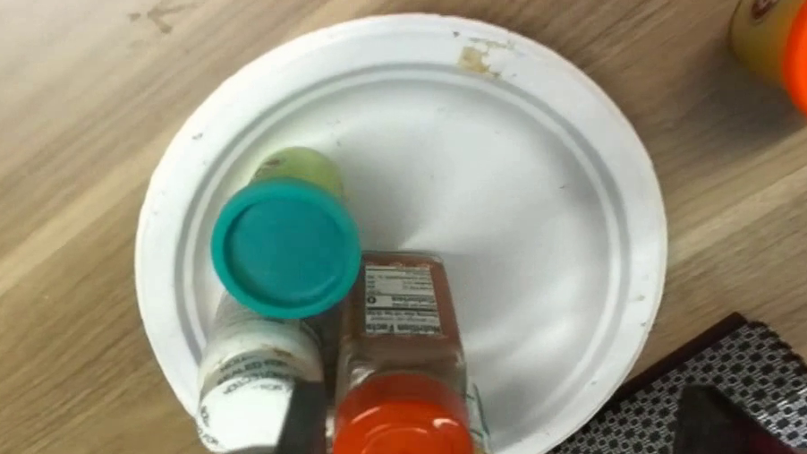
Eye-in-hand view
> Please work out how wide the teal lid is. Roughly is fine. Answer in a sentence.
Width-wise, the teal lid comes in at 50 mm.
